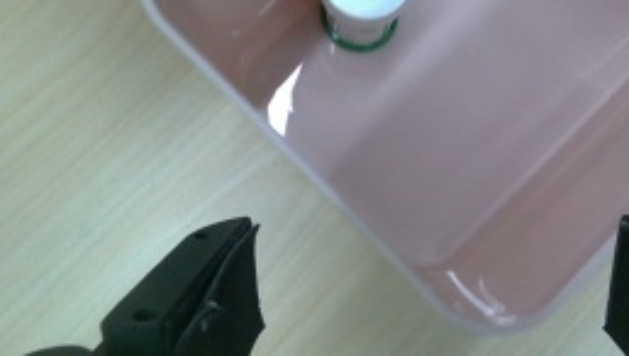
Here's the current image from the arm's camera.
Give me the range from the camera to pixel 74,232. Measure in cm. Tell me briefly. The estimated depth of pixel 74,232 from the camera is 27.6 cm.
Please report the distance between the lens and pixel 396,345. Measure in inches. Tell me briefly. Pixel 396,345 has a depth from the camera of 10.6 in.
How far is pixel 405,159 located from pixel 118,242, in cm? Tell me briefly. The estimated distance from pixel 118,242 to pixel 405,159 is 15.0 cm.
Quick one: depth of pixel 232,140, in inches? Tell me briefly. Pixel 232,140 is at a depth of 10.9 in.
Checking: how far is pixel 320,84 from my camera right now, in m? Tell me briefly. From the lens, pixel 320,84 is about 0.276 m away.
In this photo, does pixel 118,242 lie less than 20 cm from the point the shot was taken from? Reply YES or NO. NO
